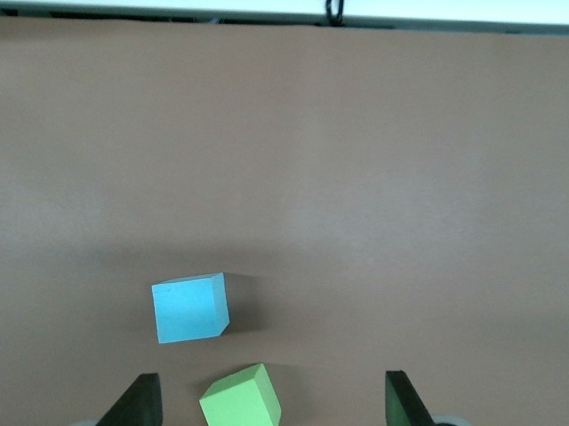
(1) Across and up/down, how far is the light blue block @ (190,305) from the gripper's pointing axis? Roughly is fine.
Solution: You'd move 94 millimetres left and 31 millimetres down.
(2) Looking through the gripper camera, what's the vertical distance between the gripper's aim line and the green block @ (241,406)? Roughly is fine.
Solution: A correction of 127 millimetres down.
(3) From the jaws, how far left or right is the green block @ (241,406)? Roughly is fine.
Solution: Something like 44 millimetres left.
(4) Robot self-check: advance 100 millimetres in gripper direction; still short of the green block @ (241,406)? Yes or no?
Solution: yes
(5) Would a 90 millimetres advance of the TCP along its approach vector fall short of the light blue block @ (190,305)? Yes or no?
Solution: yes
